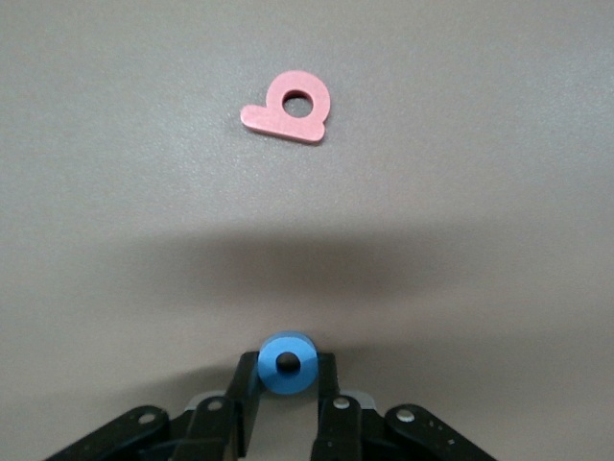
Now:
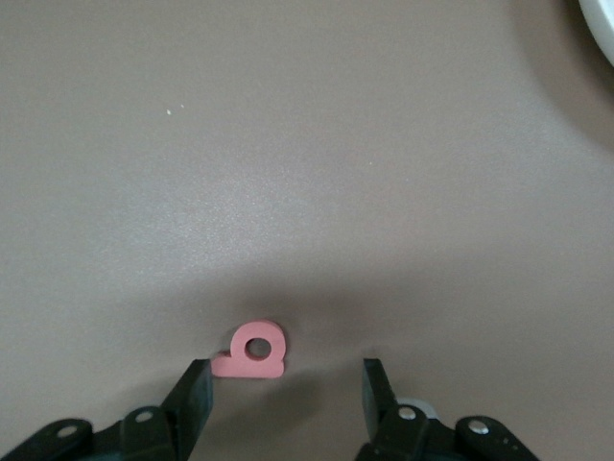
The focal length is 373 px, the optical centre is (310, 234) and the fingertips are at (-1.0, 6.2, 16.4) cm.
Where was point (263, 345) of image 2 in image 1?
[303, 106]
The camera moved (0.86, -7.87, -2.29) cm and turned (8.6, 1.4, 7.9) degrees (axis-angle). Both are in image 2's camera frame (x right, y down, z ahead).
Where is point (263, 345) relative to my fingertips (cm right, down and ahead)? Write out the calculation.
Match in image 1: (303, 106)
Lens distortion: small
With the camera's turn undone = (303, 106) rotated by (-8.6, -1.4, -7.9) degrees = (281, 168)
Disparity in y = 168 - 345 = -177 px
Pixels from centre = 168 - 234 = -66 px
Depth = (focal length * move down - pixels from centre * move ahead) / disparity = (373 * (-7.87) - (-66) * (-2.29)) / (-177) = (-2935.51 - 151.14) / (-177) = -3086.65 / (-177) = 17.4 cm
Right of the camera = (x - centre x) * depth / focal length = (263 - 310) * 17.4 / 373 = -2.2 cm
Down from the camera = (y - centre y) * depth / focal length = (345 - 234) * 17.4 / 373 = 5.2 cm
Offset = (right, down, depth) - fingertips = (-2.2, 5.2, 17.4) - (-1.0, 6.2, 16.4) = (-1.2, -1.0, 1.0) cm
Between the fingers? maybe
